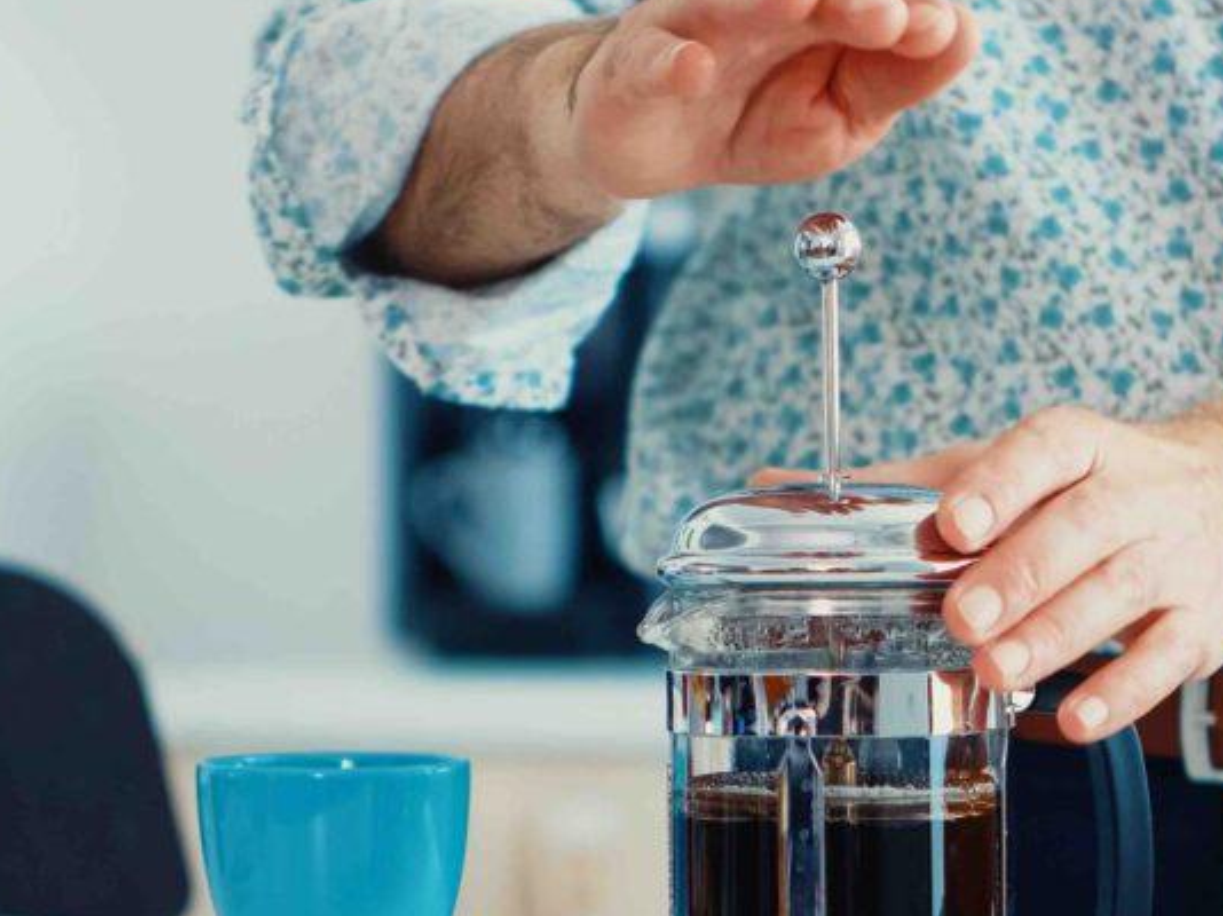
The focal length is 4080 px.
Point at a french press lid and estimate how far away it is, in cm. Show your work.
Location: (821, 569)
Edges: (798, 232), (848, 715)
Size in pixels = sqrt((848 - 798)^2 + (715 - 232)^2) = 486 px
Actual size: about 13.4 cm
Depth = focal length * actual size / size in pixels = 4080 * 13.4 / 486 = 112.5 cm
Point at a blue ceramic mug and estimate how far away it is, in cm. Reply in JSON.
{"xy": [335, 907], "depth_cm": 122.7}
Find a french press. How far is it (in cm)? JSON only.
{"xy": [853, 818], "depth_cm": 112.1}
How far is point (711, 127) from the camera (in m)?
1.28
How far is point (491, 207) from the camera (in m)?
1.51
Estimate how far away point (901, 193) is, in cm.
163.7
